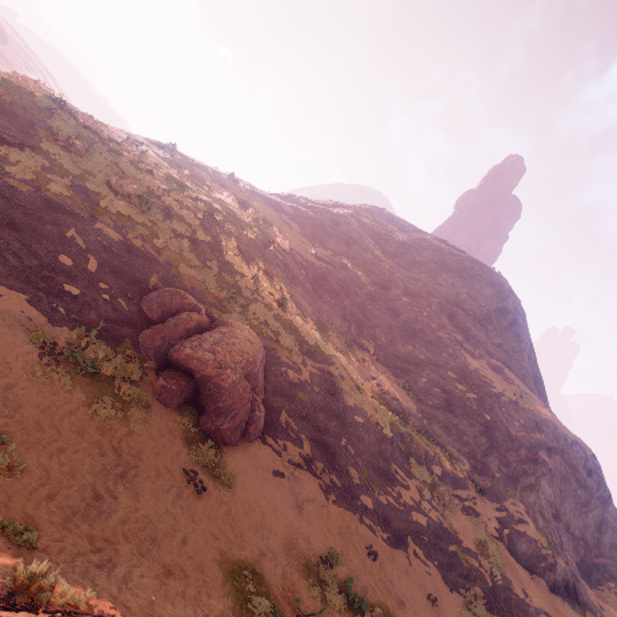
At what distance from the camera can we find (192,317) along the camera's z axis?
14.0m

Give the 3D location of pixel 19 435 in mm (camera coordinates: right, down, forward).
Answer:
(-5590, 2462, 7996)

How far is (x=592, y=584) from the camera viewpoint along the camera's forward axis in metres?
26.7

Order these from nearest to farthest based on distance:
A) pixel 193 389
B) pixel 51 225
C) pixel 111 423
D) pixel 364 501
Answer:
1. pixel 111 423
2. pixel 193 389
3. pixel 51 225
4. pixel 364 501

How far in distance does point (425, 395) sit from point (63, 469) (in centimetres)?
2272

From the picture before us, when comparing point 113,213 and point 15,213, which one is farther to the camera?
point 113,213

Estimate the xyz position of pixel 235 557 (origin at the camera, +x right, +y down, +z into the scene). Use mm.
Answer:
(-1628, 5550, 9161)

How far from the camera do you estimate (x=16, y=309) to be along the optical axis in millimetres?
11065

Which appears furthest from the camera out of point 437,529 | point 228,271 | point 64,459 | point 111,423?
point 228,271

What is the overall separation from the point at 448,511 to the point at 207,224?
17.9 m

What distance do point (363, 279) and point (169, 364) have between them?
78.1ft

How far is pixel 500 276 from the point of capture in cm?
5439

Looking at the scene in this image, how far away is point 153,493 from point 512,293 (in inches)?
1933

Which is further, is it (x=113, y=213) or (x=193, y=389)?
(x=113, y=213)

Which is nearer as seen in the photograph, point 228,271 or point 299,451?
point 299,451

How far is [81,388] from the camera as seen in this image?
10.5 m

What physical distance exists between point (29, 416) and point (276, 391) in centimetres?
875

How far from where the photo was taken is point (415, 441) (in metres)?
20.9

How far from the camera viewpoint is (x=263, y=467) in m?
13.0

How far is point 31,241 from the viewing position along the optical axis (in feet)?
41.9

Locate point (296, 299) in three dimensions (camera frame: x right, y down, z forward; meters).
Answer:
(-0.74, -0.49, 25.77)

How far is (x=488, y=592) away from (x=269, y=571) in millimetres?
11606

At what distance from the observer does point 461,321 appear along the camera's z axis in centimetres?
3936
